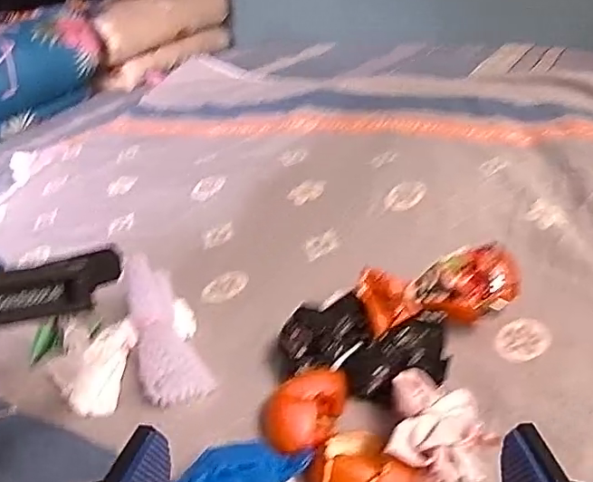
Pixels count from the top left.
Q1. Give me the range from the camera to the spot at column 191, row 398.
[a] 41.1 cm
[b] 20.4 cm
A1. [a] 41.1 cm

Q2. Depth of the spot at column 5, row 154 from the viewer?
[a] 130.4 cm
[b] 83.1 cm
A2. [a] 130.4 cm

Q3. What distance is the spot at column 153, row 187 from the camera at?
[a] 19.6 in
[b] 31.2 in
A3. [b] 31.2 in

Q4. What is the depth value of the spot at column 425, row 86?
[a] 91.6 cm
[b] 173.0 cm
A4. [a] 91.6 cm

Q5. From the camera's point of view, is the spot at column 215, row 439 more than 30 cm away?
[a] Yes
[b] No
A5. [a] Yes

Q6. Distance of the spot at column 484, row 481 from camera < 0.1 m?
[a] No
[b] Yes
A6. [a] No

